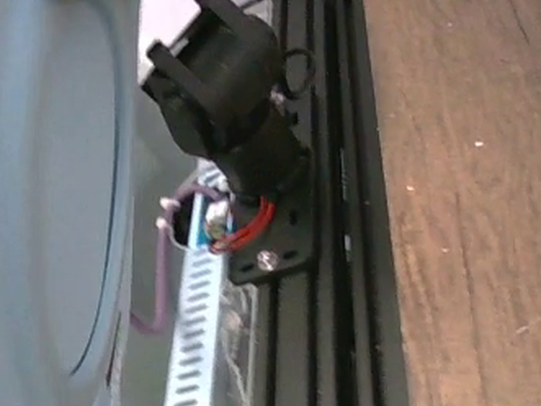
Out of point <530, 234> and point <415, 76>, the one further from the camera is point <415, 76>.
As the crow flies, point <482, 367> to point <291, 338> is 127 mm.
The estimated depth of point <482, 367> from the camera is 339 mm.
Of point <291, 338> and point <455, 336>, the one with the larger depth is point <291, 338>.
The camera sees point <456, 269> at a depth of 388 mm.
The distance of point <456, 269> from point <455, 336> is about 46 mm.
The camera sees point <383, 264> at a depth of 422 mm.
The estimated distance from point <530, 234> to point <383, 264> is 93 mm.
